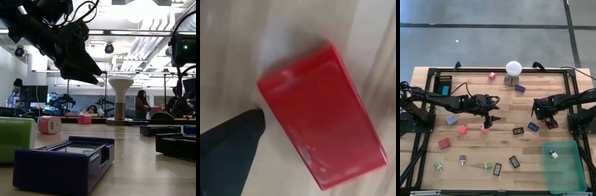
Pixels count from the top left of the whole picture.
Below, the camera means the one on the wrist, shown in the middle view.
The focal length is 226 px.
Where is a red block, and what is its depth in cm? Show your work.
Location: (323, 118)
Endpoints: (288, 135), (360, 100)
Size in the image = √((360 - 288)² + (135 - 100)²) = 80 px
Real size ≈ 3.1 cm
Distance = focal length · real size / size in the image = 226 · 3.1 / 80 = 8.8 cm
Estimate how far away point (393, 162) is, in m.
0.113
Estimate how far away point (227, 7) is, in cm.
8.9
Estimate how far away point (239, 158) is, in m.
0.084
